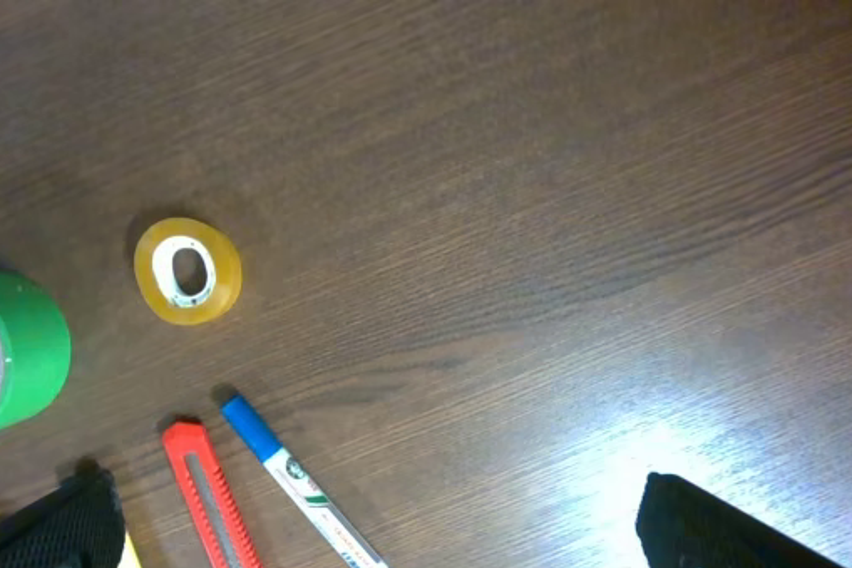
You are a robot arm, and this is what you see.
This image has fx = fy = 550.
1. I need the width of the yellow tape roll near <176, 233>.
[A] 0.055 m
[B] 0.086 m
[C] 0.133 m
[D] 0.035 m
[A]
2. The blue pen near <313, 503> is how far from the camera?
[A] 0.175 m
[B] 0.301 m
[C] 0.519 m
[B]
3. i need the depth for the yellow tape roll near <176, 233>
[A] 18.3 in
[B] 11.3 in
[B]
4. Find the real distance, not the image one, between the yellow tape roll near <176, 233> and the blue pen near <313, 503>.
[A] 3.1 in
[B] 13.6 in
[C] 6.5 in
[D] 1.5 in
[C]
